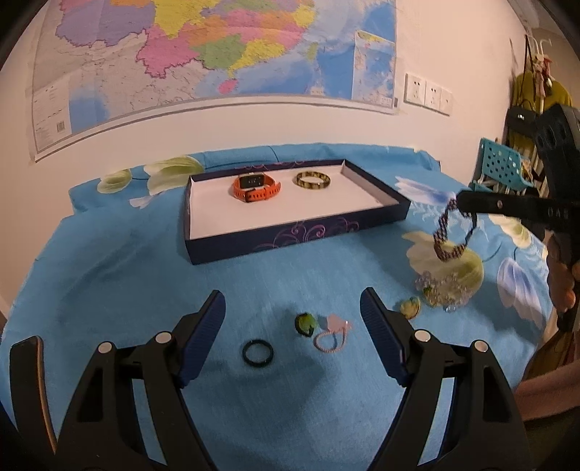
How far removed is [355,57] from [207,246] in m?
0.498

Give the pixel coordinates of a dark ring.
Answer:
(257, 350)

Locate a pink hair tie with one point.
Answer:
(331, 335)

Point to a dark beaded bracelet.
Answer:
(451,232)

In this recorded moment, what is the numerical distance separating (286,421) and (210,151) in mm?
436

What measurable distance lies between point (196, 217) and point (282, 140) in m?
0.266

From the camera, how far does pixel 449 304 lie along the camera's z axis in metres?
0.175

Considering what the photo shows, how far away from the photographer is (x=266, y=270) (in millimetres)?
214

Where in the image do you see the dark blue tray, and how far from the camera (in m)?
(301,236), 0.243 m

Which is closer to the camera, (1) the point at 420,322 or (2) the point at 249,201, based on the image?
(1) the point at 420,322

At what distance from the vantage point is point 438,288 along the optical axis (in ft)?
0.634

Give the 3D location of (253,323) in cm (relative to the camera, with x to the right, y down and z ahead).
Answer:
(-3.0, 7.1, 16.3)

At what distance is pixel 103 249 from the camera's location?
210 millimetres

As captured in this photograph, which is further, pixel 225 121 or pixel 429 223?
pixel 225 121

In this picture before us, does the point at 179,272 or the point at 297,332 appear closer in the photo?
the point at 297,332

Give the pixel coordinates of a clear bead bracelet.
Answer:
(440, 290)

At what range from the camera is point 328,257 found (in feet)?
0.761

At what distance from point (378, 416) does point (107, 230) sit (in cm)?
37.9

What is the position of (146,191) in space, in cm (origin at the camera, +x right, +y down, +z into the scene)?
(-28.7, -8.4, 37.0)

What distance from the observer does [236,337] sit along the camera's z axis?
151 mm

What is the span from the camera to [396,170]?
1.611 feet

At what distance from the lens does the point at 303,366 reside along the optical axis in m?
0.135

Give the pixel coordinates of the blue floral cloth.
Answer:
(127,275)
